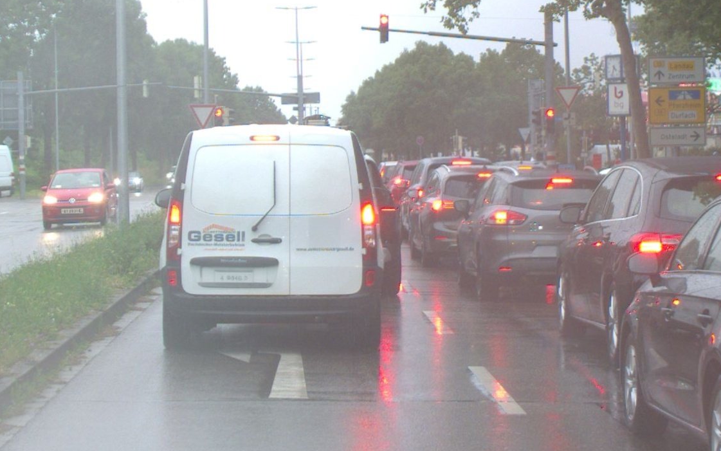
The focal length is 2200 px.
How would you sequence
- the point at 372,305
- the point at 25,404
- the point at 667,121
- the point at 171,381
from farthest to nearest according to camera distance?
the point at 667,121 → the point at 372,305 → the point at 171,381 → the point at 25,404

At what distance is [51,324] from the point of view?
1678 centimetres

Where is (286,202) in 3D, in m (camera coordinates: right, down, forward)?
(-0.57, -0.17, 17.00)

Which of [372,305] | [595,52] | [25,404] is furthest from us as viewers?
[595,52]

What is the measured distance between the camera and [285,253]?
17019mm

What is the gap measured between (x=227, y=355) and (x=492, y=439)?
17.0ft

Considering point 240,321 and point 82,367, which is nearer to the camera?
point 82,367

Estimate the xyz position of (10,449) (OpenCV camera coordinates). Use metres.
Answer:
(-1.83, 1.16, 11.47)

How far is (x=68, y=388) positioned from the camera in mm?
14592

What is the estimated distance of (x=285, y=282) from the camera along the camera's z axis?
55.7 ft

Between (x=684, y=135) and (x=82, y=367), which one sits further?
(x=684, y=135)

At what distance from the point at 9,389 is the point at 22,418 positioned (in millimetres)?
395

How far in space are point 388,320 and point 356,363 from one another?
1.62ft

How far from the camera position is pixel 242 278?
17016mm

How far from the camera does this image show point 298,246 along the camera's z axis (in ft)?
55.9

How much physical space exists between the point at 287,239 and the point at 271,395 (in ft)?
3.96

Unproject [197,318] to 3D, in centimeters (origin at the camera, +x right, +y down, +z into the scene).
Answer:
(-126, 72, 1702)

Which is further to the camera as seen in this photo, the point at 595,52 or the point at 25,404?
the point at 595,52

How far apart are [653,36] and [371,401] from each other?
130 feet

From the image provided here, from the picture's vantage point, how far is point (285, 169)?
55.8ft

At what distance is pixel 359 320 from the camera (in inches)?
680

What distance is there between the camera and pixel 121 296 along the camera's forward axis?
20404 millimetres

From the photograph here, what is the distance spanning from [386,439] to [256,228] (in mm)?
1926
